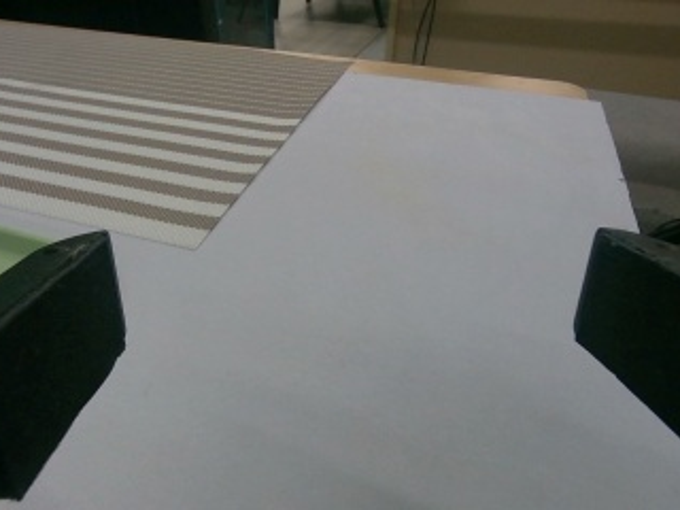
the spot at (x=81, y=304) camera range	7.3 cm
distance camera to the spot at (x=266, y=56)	44.9 cm
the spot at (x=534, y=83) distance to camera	44.3 cm
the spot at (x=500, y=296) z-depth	20.0 cm
